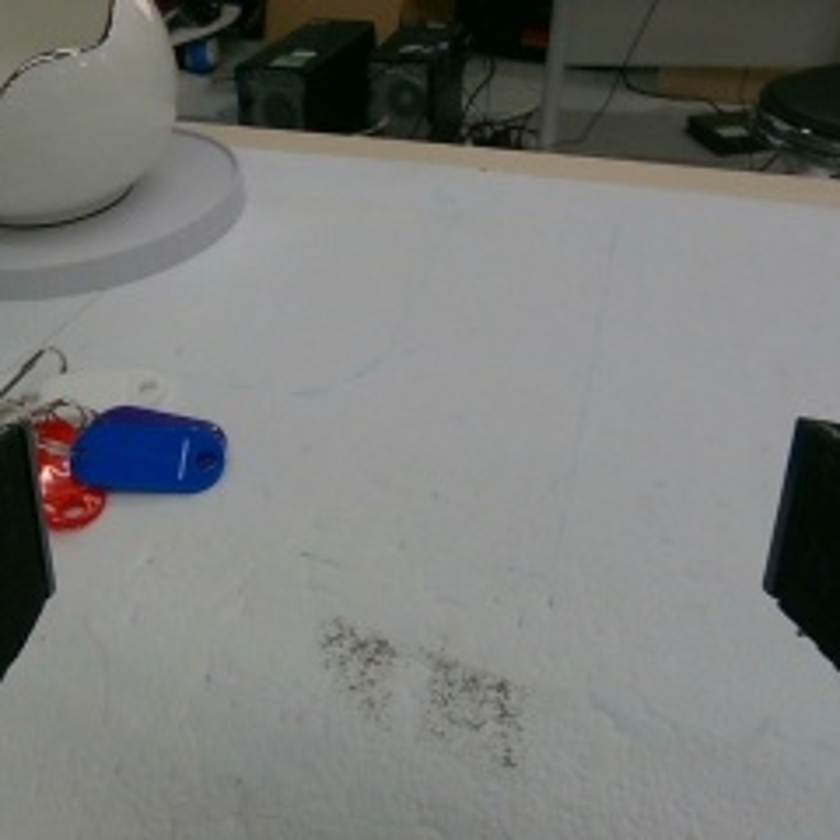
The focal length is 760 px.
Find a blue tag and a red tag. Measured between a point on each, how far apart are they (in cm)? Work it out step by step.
Blue tag: at (148, 449), depth ≈ 23.0 cm
Red tag: at (71, 498), depth ≈ 22.7 cm
Difference in the image plane ≈ 2.7 cm
Depth difference = 23.0 - 22.7 = 0.3 cm
Total distance = √(difference in the image plane² + depth difference²) = √(2.7² + 0.3²) = 2.7 cm
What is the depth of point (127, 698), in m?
0.180
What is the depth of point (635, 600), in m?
0.194
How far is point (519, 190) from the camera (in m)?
0.373
